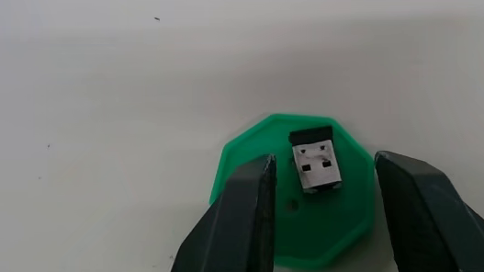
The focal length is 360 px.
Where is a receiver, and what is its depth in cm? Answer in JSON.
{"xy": [315, 162], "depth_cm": 10.5}
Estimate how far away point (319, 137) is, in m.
0.110
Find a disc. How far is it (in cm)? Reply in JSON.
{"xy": [301, 192], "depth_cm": 10.6}
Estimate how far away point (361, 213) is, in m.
0.100
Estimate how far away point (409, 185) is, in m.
0.074
